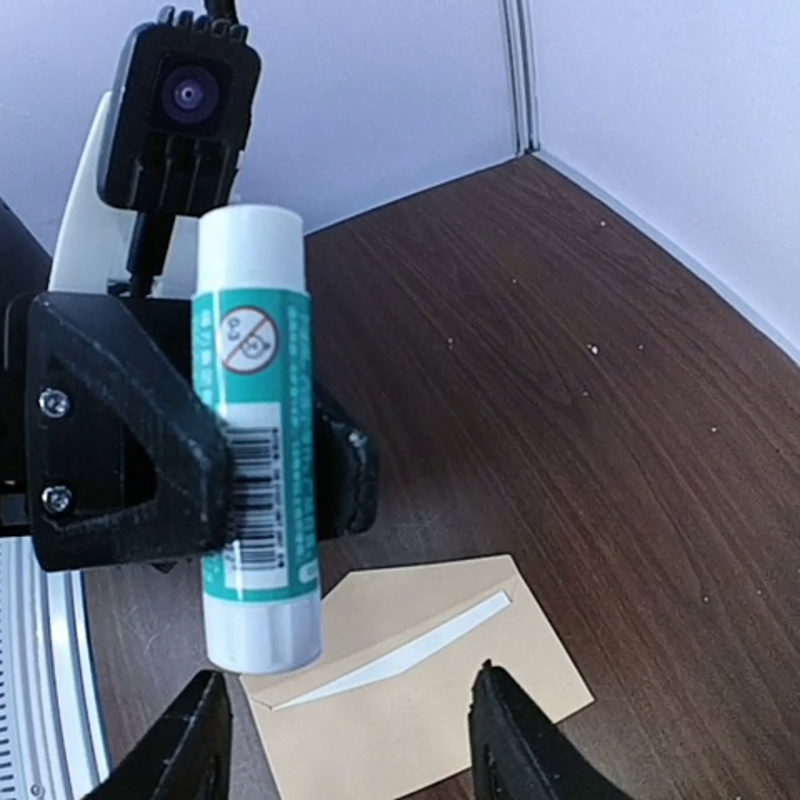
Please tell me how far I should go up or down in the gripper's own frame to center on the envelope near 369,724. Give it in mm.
down 255

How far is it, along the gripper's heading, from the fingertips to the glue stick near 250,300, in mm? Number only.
20

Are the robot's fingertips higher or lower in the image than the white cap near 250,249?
lower

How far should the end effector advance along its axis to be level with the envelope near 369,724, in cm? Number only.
16

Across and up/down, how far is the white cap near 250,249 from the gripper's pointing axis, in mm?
left 16, up 74

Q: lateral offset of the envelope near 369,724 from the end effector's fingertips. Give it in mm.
right 17

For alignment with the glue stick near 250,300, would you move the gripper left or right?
left

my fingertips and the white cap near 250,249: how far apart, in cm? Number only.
8

